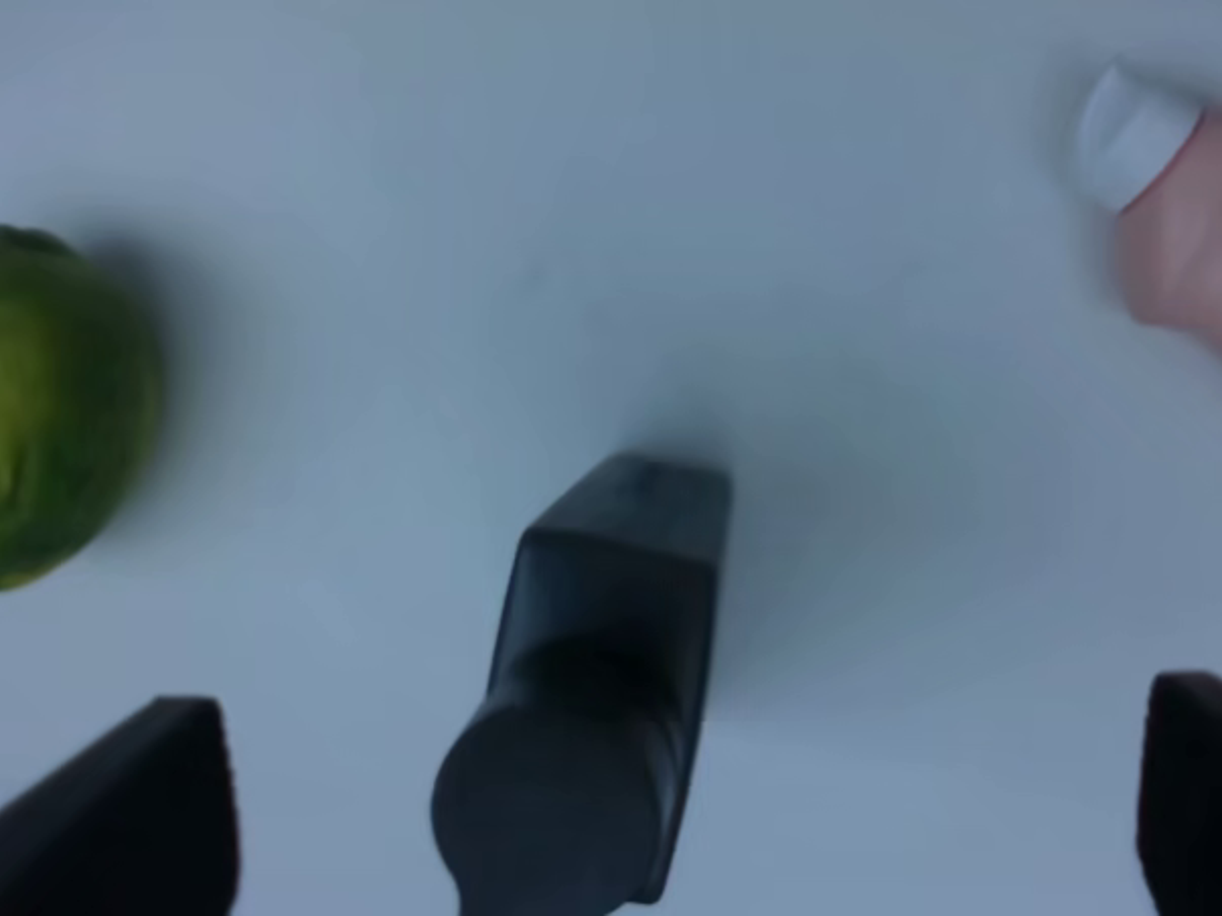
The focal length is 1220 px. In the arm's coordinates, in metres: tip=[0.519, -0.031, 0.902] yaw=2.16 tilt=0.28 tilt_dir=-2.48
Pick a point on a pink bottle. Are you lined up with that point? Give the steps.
Pink bottle: at (1196, 177)
Going straight down, the gripper lands at: (682, 560)
Gap right in the image: about 0.111 m
Gap up in the image: about 0.069 m
Image right, in the arm's axes = (cos(yaw), sin(yaw)) = (cos(2.16), sin(2.16)) = (-0.556, 0.831)
Image up, in the arm's axes = (-sin(yaw), cos(yaw)) = (-0.831, -0.556)
Move = gap right * image right + gap up * image up = 0.111 * (-0.556, 0.831) + 0.069 * (-0.831, -0.556) = (-0.119, 0.054) m
New position = tip + move = (0.519, -0.031) + (-0.119, 0.054) = (0.400, 0.023) m
Length of the move = sqrt((-0.119)^2 + 0.054^2) = 0.131 m
Lined up (within 0.02 m)? 0.131 >= 0.02, so no
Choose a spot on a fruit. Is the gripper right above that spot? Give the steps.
Fruit: at (80, 388)
Going straight down, the gripper lands at: (682, 560)
Gap right in the image: about -0.130 m
Gap up in the image: about 0.025 m
Image right, in the arm's axes = (cos(yaw), sin(yaw)) = (cos(2.16), sin(2.16)) = (-0.556, 0.831)
Image up, in the arm's axes = (-sin(yaw), cos(yaw)) = (-0.831, -0.556)
Move = gap right * image right + gap up * image up = -0.130 * (-0.556, 0.831) + 0.025 * (-0.831, -0.556) = (0.052, -0.122) m
New position = tip + move = (0.519, -0.031) + (0.052, -0.122) = (0.571, -0.153) m
Length of the move = sqrt(0.052^2 + (-0.122)^2) = 0.133 m
Lined up (within 0.02 m)? 0.133 >= 0.02, so no
